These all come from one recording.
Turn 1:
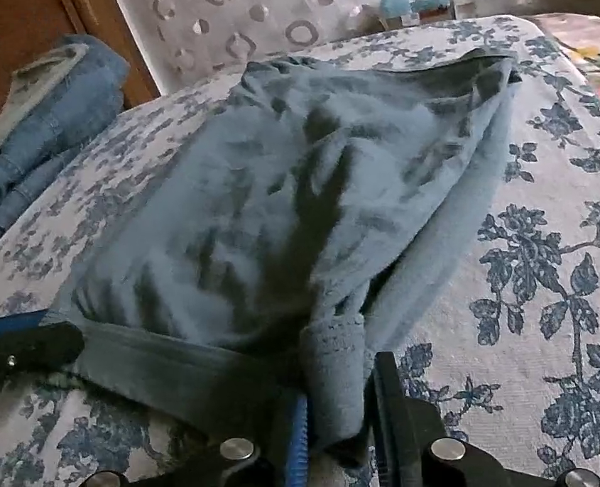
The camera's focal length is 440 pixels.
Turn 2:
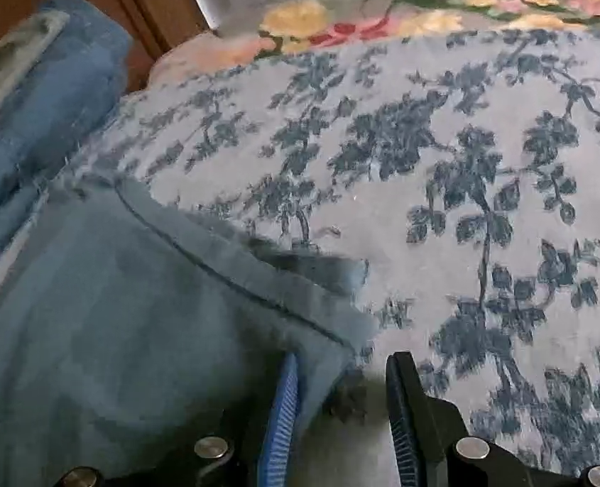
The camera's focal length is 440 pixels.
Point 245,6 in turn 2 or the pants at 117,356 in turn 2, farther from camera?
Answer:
point 245,6 in turn 2
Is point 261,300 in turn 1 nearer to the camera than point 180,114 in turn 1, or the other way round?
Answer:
point 261,300 in turn 1
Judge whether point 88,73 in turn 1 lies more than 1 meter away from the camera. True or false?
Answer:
False.
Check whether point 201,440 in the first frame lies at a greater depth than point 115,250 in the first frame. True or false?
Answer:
False.
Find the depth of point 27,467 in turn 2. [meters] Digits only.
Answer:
0.140
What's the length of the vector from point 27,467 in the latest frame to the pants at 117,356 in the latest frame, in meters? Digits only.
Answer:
0.066
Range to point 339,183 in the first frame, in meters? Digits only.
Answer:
0.194
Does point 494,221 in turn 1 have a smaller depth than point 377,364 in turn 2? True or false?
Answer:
False.
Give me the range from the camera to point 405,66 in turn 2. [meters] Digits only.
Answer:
0.250
